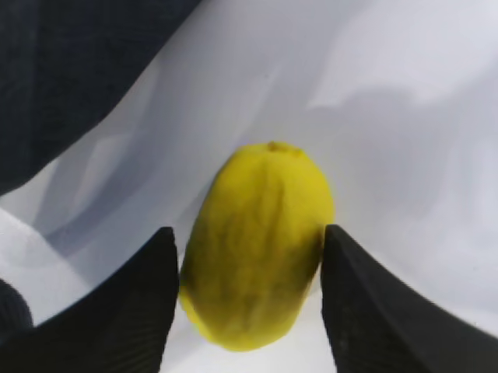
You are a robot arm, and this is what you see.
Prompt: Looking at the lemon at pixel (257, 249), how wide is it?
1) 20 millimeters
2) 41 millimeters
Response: 2

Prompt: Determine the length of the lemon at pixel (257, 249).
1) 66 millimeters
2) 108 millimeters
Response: 1

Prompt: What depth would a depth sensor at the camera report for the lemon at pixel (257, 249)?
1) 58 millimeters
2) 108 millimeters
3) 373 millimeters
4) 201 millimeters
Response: 2

